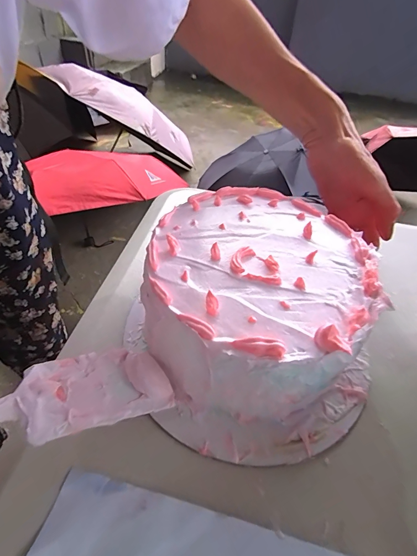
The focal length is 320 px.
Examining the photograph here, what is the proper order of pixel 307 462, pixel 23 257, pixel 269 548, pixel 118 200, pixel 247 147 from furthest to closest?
1. pixel 247 147
2. pixel 118 200
3. pixel 23 257
4. pixel 307 462
5. pixel 269 548

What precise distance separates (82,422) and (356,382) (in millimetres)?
192

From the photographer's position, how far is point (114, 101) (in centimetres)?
139.8

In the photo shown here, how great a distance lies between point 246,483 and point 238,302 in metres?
0.110

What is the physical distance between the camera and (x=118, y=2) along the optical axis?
242 mm

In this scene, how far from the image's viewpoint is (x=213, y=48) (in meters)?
0.311

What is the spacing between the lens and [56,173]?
1.037 meters

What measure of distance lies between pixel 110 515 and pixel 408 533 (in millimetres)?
167

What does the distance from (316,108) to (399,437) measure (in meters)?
0.271

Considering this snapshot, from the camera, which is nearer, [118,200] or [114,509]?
[114,509]

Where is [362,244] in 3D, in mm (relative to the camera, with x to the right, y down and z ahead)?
(105, -23, 217)

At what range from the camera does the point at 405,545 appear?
17.5 cm

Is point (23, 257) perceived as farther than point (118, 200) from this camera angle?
No

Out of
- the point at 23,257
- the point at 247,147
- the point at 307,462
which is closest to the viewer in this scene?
the point at 307,462

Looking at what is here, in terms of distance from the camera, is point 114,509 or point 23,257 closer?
point 114,509

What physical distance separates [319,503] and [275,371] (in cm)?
9.4

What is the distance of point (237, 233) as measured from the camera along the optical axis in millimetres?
218

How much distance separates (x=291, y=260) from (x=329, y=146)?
14.0 cm

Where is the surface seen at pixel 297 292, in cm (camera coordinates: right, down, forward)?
(5.3, 0.8, 18.8)

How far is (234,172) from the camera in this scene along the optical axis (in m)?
1.398

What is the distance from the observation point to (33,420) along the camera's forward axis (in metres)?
0.178

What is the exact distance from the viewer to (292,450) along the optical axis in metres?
0.202

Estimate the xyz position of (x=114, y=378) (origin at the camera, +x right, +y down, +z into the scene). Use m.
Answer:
(-0.061, 0.065, 0.206)
